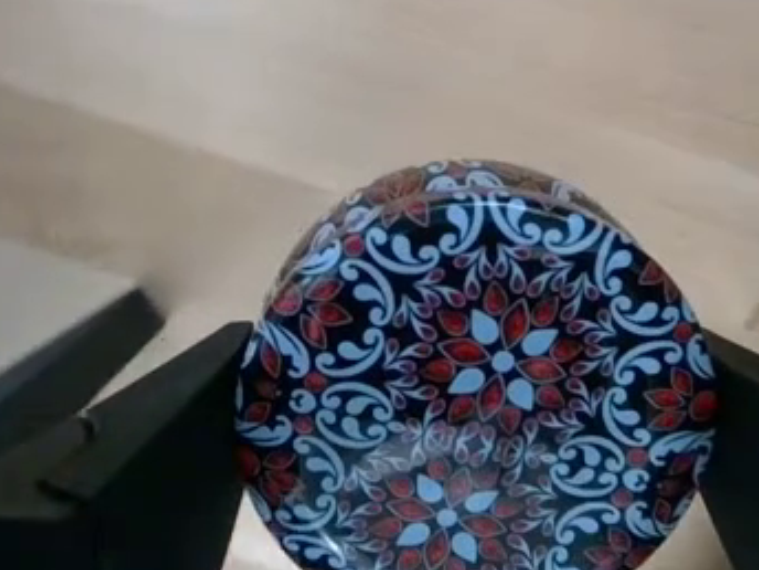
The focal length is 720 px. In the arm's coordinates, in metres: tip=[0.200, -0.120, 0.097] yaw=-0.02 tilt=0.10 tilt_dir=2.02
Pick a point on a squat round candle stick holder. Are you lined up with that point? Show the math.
Squat round candle stick holder: at (468, 392)
Going straight down, the gripper lands at: (473, 362)
Error right in the image ≈ -0.002 m
Error up in the image ≈ 0.007 m (as if seen from straight overhead; perspective puts the point's pixel below the landing spot)
Image right, in the arm's axes = (cos(yaw), sin(yaw)) = (cos(-0.02), sin(-0.02)) = (1.000, -0.020)
Image up, in the arm's axes = (-sin(yaw), cos(yaw)) = (0.020, 1.000)
Move = error right × image right + error up × image up = -0.002 × (1.000, -0.020) + 0.007 × (0.020, 1.000) = (-0.002, 0.007) m
Goal = tip + move = (0.200, -0.120) + (-0.002, 0.007) = (0.198, -0.113) m
Distance to move = √((-0.002)² + 0.007²) = 0.007 m
Lined up (within 0.02 m)? 0.007 < 0.02, so yes
